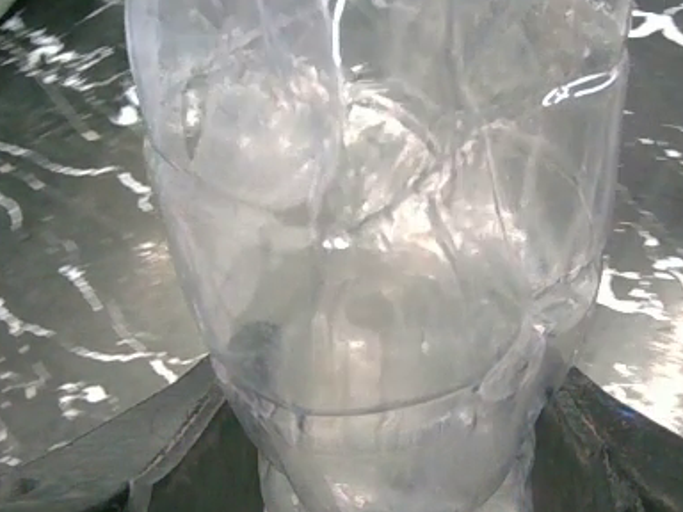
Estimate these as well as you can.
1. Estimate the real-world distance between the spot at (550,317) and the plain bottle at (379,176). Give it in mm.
The distance is about 29 millimeters.
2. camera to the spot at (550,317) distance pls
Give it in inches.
Roughly 3.5 inches.
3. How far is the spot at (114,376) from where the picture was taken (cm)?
Roughly 34.3 centimeters.
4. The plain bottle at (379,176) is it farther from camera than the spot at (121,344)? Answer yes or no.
No
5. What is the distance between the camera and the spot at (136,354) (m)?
0.345 meters from the camera.
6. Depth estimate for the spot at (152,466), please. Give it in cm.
8.4 centimeters or so.
